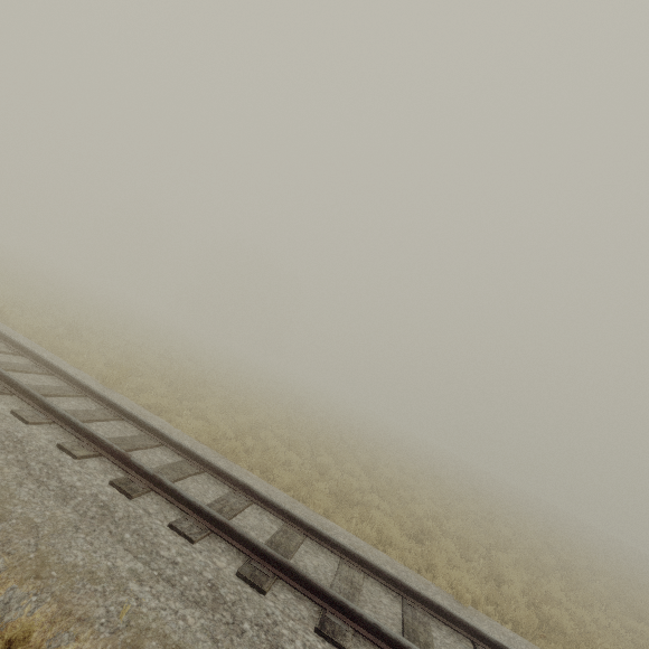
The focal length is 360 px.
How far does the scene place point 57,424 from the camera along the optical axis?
19.0ft

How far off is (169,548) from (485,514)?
58.4 ft

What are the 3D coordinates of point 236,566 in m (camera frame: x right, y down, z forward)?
(-1.11, 3.04, 4.61)

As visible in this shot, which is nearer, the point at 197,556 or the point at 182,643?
the point at 182,643

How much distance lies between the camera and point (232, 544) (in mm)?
4893

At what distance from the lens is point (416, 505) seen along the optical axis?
40.5 ft

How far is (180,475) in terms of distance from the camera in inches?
242

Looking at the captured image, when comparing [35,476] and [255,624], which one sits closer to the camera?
[255,624]

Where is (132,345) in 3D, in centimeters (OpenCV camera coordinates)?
(-910, 97, 1681)

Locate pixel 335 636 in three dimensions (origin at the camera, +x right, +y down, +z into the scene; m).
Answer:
(0.11, 3.50, 4.16)

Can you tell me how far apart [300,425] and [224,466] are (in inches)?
434

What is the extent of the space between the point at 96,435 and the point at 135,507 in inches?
61.4

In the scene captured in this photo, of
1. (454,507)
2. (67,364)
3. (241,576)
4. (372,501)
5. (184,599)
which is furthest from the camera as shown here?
(454,507)

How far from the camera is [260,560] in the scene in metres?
4.83

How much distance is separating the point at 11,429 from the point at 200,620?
389 centimetres

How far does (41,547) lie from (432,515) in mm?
12537

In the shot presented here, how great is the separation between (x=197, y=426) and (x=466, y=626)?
7.28m

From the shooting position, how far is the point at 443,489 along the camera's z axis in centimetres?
1885

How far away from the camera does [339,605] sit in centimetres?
457

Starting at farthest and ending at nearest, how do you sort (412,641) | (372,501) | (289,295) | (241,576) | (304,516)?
(289,295)
(372,501)
(304,516)
(412,641)
(241,576)

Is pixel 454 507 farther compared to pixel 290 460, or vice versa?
pixel 454 507

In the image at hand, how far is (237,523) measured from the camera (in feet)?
18.5
